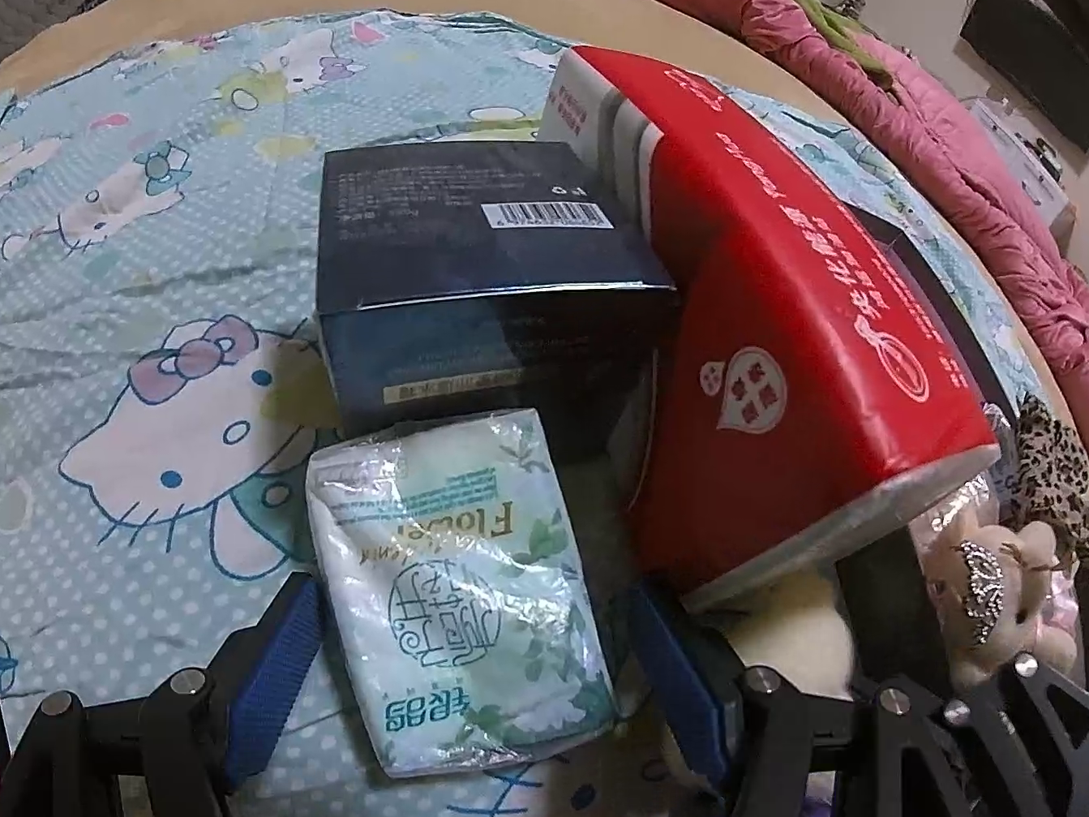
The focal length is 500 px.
Moving sideways at a steady speed, the purple bow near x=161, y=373 would exit the picture slowest by heading which way, right or left?

Right.

To push the tissue packet near x=441, y=534 toward the purple bow, should I put my hand on the right or left side of the tissue packet near x=441, y=534, as seen from the camera?

Right.

